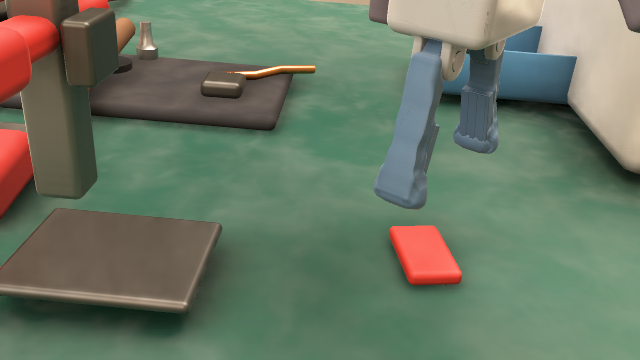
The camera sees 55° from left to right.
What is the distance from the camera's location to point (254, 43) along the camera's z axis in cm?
69.9

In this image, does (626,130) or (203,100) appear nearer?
(626,130)

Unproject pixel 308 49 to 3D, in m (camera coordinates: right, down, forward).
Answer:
(-0.013, -0.148, 0.692)

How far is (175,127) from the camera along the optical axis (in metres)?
0.467

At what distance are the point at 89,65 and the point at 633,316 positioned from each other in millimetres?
270

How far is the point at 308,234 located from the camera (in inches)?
13.53

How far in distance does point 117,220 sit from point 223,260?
5.8 cm

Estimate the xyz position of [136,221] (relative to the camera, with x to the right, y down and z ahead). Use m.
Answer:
(-0.094, 0.021, 0.312)

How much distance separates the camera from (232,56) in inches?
25.47

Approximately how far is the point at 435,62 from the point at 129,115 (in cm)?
29.0

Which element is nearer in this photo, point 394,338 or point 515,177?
point 394,338

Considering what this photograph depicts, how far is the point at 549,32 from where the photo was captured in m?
0.611

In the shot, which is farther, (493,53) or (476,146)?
(476,146)

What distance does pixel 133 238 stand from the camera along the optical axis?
29.8 centimetres

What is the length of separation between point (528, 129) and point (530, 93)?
0.050m

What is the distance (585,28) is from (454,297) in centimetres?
32.7

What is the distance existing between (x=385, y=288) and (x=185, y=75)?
1.047 feet

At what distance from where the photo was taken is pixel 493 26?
0.245 meters

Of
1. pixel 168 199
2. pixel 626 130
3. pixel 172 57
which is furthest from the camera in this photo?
pixel 172 57

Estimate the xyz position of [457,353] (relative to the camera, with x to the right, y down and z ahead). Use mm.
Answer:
(60, 76, 266)

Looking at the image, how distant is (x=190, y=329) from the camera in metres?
0.268

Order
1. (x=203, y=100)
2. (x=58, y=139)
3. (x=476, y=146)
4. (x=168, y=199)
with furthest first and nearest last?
1. (x=203, y=100)
2. (x=168, y=199)
3. (x=476, y=146)
4. (x=58, y=139)

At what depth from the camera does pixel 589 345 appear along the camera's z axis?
276mm
